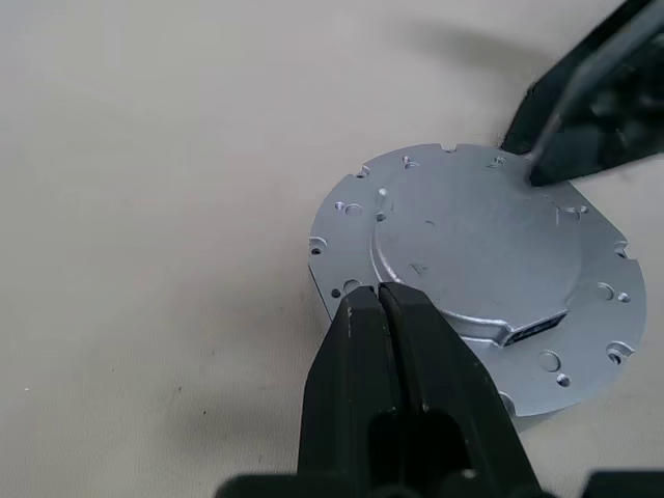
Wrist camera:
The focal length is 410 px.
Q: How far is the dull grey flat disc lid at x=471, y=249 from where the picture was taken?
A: Around 11.7 centimetres.
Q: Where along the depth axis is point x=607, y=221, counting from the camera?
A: About 12.3 centimetres from the camera.
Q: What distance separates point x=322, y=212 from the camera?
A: Depth: 12.6 centimetres.
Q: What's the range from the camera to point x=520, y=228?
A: Roughly 12.0 centimetres.
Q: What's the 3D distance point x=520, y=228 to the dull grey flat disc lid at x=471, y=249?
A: Somewhere around 1.7 centimetres.
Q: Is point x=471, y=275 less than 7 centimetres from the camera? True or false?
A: false
